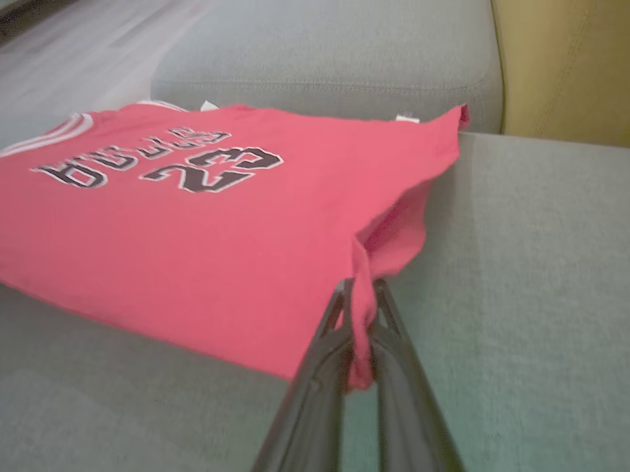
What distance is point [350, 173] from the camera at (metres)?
0.247
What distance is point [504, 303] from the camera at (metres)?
0.175
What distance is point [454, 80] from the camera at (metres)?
0.426
